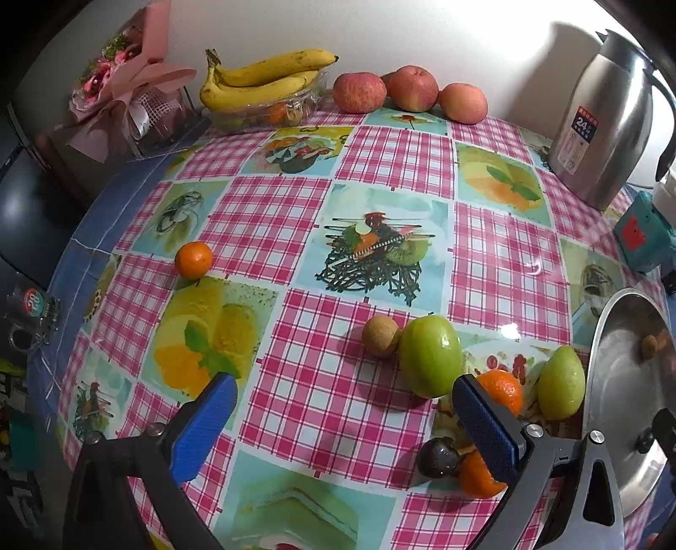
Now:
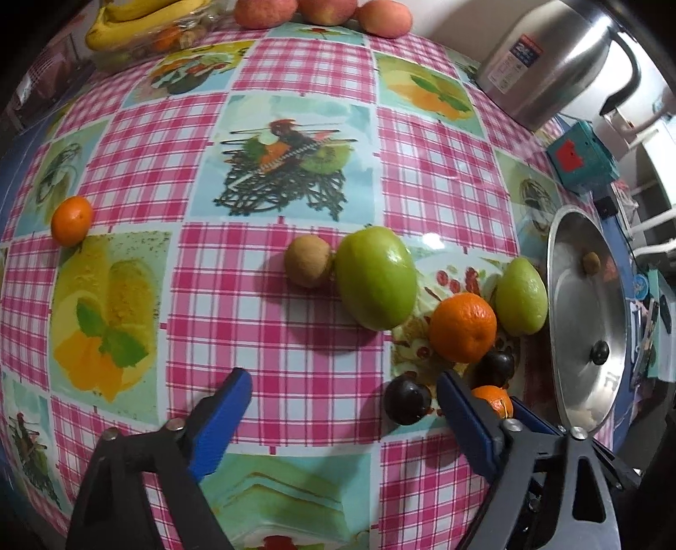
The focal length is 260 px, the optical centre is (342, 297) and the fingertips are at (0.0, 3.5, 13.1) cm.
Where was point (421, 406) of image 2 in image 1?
[447, 465]
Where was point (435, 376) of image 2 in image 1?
[468, 445]
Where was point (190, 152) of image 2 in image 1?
[299, 230]
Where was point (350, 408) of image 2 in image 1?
[390, 457]
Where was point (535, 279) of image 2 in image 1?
[574, 366]
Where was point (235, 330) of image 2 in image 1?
[315, 377]
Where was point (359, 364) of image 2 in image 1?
[406, 423]
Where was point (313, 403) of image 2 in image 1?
[361, 445]
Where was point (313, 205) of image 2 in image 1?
[393, 291]
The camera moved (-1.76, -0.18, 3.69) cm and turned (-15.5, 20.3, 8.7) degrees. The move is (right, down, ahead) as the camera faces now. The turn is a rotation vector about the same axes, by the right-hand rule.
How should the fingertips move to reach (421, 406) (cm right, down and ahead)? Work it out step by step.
Same point in image 1: (447, 465)
Lens distortion: too large to triangulate
Depth ≈ 12.1 cm
Right of the camera ≈ 4.0 cm
Down from the camera ≈ 5.6 cm
From the fingertips = (right, down, depth) − fingertips = (4.0, 5.6, 12.1) − (0.0, 3.5, 13.1) = (4.0, 2.1, -1.0) cm
Is that point where the fingertips would close? maybe
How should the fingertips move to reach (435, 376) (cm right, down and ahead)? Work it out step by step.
Same point in image 1: (468, 445)
Lens distortion: too large to triangulate
Depth ≈ 14.6 cm
Right of the camera ≈ 5.6 cm
Down from the camera ≈ 4.7 cm
From the fingertips = (right, down, depth) − fingertips = (5.6, 4.7, 14.6) − (0.0, 3.5, 13.1) = (5.6, 1.2, 1.5) cm
Is that point where the fingertips would close? no
